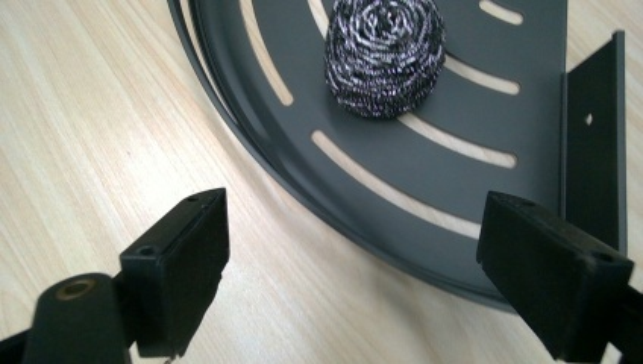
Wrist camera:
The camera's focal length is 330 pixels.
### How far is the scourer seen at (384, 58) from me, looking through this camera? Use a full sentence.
Looking through the camera, the scourer seen at (384, 58) is about 14.4 centimeters away.

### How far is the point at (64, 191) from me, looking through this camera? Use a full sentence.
Looking through the camera, the point at (64, 191) is about 19.3 centimeters away.

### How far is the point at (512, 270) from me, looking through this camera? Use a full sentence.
Looking through the camera, the point at (512, 270) is about 8.2 centimeters away.

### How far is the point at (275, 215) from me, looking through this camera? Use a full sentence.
Looking through the camera, the point at (275, 215) is about 17.9 centimeters away.

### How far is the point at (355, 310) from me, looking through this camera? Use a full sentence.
Looking through the camera, the point at (355, 310) is about 16.8 centimeters away.

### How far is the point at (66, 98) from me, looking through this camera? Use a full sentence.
Looking through the camera, the point at (66, 98) is about 20.1 centimeters away.

